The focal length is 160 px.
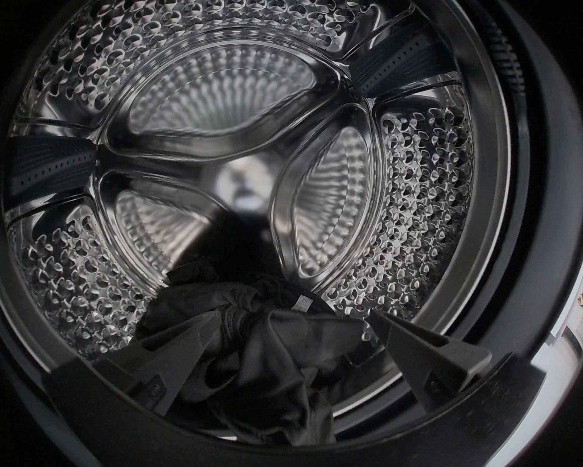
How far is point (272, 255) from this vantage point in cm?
22.8

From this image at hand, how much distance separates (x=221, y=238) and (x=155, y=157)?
0.14 metres

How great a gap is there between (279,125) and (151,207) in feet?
0.68

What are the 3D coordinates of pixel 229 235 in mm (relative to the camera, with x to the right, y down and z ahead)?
(-86, 4, 212)

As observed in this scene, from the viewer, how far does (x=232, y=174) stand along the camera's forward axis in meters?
0.18

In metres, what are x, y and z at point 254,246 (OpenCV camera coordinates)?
(-0.052, 0.019, 0.221)

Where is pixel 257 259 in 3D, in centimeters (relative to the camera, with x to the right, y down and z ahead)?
(-4.9, 3.9, 22.6)

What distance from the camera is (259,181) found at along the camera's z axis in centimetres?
19.2

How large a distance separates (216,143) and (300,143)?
10.8cm

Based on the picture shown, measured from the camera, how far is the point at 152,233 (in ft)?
0.62

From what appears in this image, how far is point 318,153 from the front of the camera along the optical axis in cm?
20.1

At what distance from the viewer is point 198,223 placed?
201 millimetres

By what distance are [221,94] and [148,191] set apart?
0.16 meters

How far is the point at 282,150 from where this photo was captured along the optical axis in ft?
0.63

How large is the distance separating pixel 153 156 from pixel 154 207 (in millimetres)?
70

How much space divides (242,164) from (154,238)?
0.564 feet

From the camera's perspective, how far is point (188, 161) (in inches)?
6.51

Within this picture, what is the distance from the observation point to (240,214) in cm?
20.3
